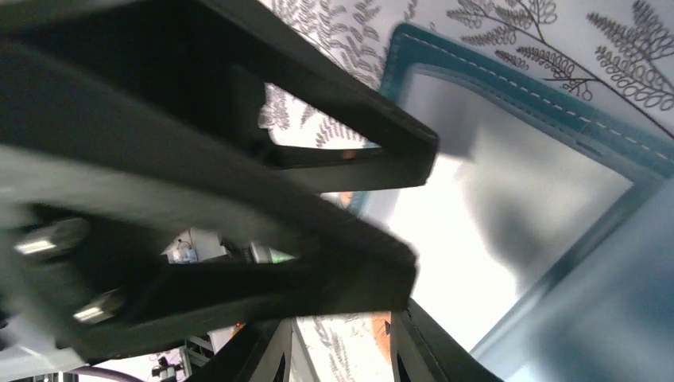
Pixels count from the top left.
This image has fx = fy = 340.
Q: What is the distance between the camera and the spot at [544, 51]?
A: The spot at [544, 51] sits about 0.083 m away.
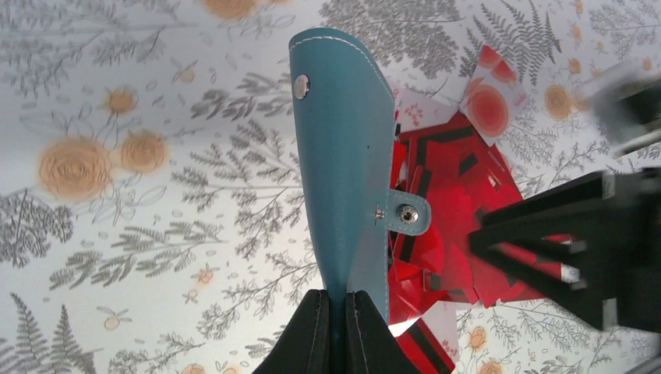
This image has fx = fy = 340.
Q: What is the distance between the camera and the spot at [231, 189]?
A: The spot at [231, 189] sits about 0.254 m away.
